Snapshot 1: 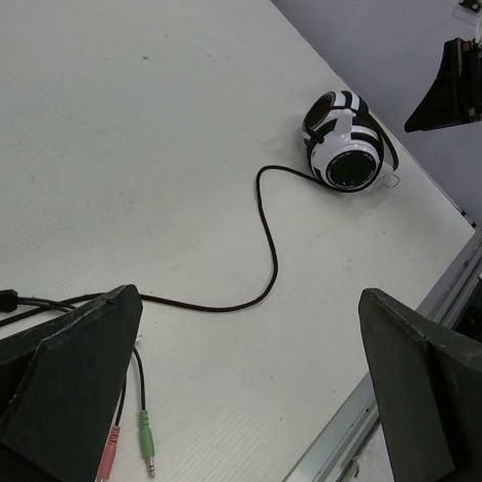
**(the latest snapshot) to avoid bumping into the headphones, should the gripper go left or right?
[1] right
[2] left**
[2] left

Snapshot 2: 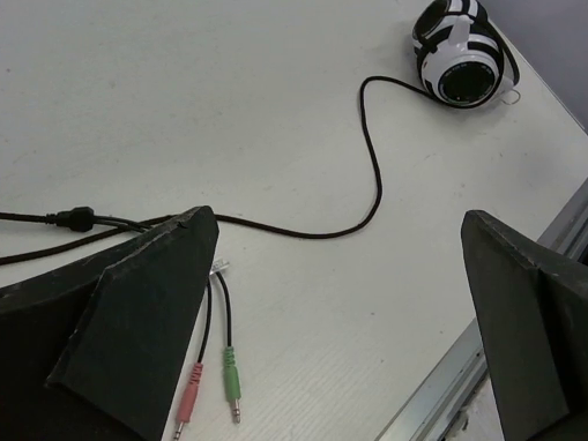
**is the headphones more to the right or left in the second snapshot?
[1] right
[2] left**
[1] right

